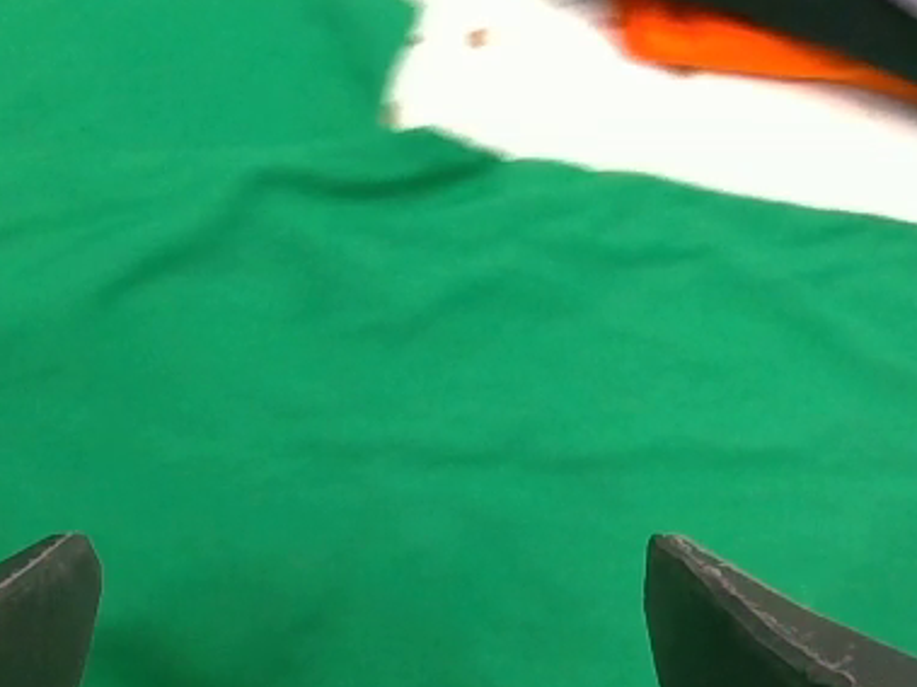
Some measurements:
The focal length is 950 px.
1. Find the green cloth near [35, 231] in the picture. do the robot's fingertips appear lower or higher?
lower
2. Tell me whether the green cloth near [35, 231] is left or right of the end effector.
left
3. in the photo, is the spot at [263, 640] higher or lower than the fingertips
lower
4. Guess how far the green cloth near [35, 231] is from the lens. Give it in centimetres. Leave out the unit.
24.0
